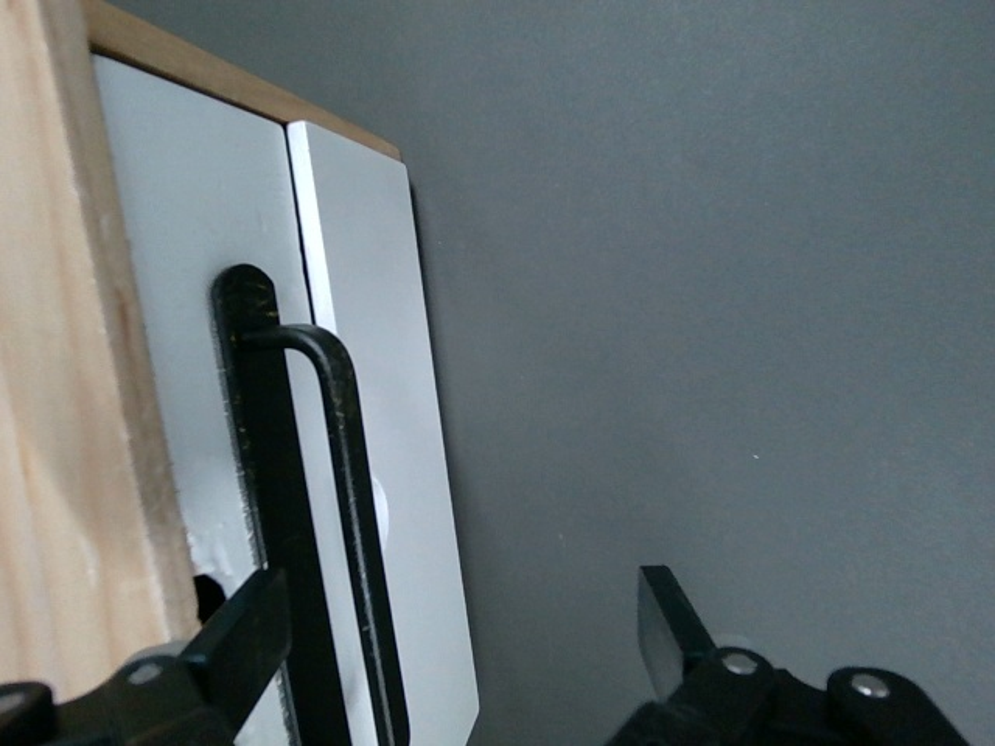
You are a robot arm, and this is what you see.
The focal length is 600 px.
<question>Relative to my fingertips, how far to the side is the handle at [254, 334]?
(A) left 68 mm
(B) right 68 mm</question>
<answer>A</answer>
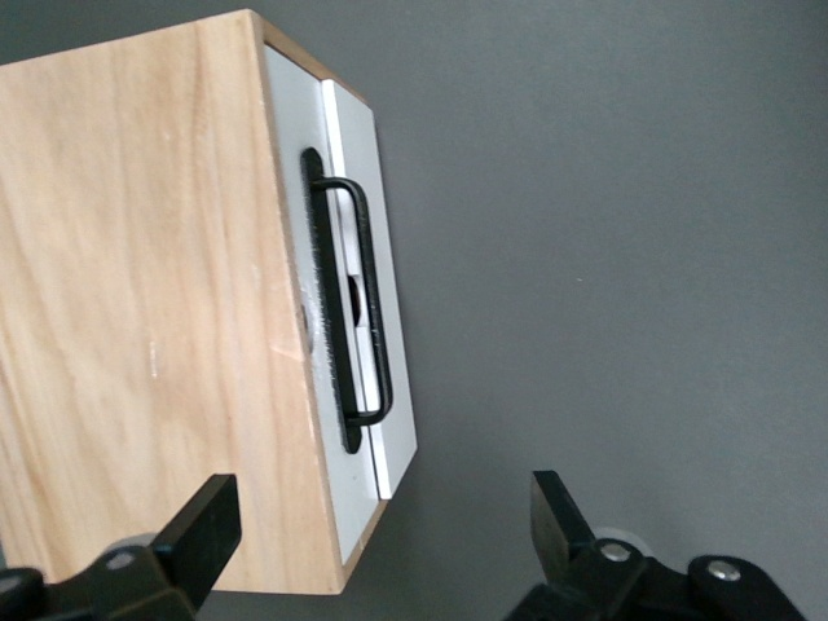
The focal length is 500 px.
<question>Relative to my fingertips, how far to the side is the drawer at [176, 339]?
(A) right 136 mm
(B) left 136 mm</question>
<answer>B</answer>
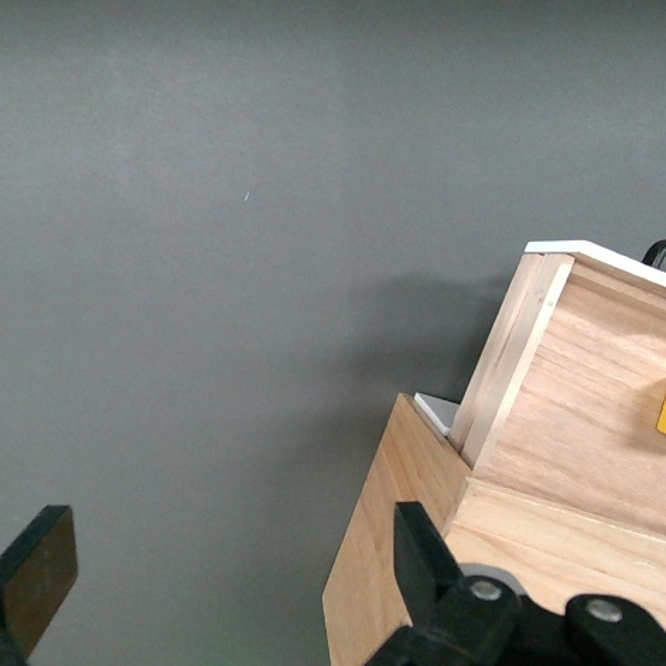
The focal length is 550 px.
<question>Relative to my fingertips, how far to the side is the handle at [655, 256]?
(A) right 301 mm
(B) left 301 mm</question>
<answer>A</answer>
